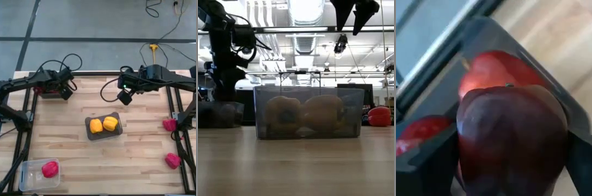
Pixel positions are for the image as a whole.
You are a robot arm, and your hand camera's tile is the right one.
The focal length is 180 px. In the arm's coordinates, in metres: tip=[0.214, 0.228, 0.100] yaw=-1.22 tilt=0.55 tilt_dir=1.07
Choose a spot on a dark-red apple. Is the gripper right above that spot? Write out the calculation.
Dark-red apple: at (511, 138)
Spot straight below the gripper: (510, 130)
Error right in the picture ≈ 0.008 m
Error up in the picture ≈ -0.001 m
Picture right, in the arm's axes = (cos(yaw), sin(yaw)) = (cos(-1.22), sin(-1.22)) = (0.344, -0.939)
Picture up, in the arm's axes = (-sin(yaw), cos(yaw)) = (0.939, 0.344)
Move = error right * picture right + error up * picture up = 0.008 * (0.344, -0.939) + (-0.001) * (0.939, 0.344) = (0.002, -0.008) m
Goal = tip + move = (0.214, 0.228) + (0.002, -0.008) = (0.216, 0.220) m
Length of the move = sqrt(0.002^2 + (-0.008)^2) = 0.008 m
Lined up (within 0.02 m)? 0.008 < 0.02, so yes
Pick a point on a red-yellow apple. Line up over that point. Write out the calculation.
Red-yellow apple: at (495, 67)
Spot straight below the gripper: (510, 130)
Error right in the picture ≈ -0.025 m
Error up in the picture ≈ 0.049 m
Picture right, in the arm's axes = (cos(yaw), sin(yaw)) = (cos(-1.22), sin(-1.22)) = (0.344, -0.939)
Picture up, in the arm's axes = (-sin(yaw), cos(yaw)) = (0.939, 0.344)
Move = error right * picture right + error up * picture up = -0.025 * (0.344, -0.939) + 0.049 * (0.939, 0.344) = (0.037, 0.040) m
Goal = tip + move = (0.214, 0.228) + (0.037, 0.040) = (0.251, 0.268) m
Length of the move = sqrt(0.037^2 + 0.040^2) = 0.054 m
Lined up to begin with (within 0.02 m)? 0.054 >= 0.02, so no
